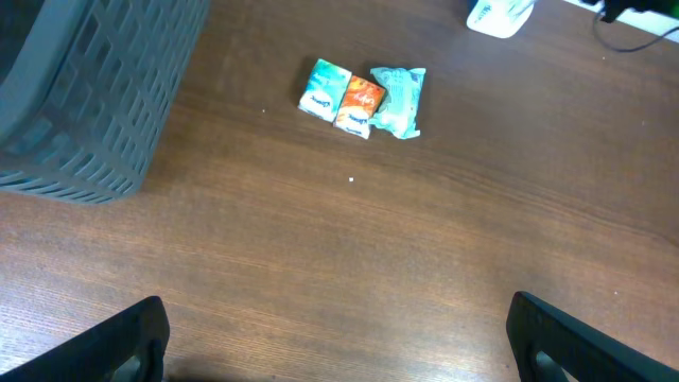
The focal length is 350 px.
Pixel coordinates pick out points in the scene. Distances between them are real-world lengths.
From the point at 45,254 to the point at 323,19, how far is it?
18.61 inches

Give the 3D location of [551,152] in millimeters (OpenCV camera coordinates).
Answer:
(341, -64, 555)

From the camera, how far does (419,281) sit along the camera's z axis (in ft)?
1.511

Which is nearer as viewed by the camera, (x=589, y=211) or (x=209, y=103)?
(x=209, y=103)

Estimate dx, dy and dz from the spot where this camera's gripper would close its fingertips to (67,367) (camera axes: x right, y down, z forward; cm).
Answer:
(-4.8, -0.2, -3.4)

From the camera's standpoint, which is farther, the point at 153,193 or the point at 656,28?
the point at 656,28

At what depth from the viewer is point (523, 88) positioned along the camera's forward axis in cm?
57.3

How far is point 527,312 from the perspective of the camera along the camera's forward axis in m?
0.086

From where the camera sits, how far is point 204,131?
17.63 inches

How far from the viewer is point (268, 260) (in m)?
0.428

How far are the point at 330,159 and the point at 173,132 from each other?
0.206 m

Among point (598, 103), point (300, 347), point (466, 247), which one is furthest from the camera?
point (598, 103)

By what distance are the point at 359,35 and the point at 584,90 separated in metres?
0.411

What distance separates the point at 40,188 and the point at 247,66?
29.3 cm

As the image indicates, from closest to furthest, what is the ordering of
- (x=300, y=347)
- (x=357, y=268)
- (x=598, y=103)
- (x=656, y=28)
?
(x=300, y=347)
(x=357, y=268)
(x=598, y=103)
(x=656, y=28)

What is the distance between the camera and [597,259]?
1.724 feet

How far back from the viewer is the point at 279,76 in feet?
1.600

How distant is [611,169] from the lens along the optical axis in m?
0.572

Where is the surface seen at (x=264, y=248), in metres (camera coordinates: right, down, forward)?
(-0.095, 0.071, 0.430)

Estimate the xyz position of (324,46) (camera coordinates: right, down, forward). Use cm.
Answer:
(-2.5, -21.8, 51.4)

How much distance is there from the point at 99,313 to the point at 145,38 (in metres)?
0.297

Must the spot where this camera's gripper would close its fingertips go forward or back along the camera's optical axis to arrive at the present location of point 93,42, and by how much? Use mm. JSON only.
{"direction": "forward", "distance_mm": 138}

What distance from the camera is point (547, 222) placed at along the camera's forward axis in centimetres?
52.3

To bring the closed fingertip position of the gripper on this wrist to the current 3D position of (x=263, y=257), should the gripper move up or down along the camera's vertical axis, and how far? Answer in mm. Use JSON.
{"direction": "down", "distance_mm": 47}

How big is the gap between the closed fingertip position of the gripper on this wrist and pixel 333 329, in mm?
357

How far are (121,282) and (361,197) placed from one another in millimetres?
305

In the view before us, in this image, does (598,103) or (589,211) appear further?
(598,103)
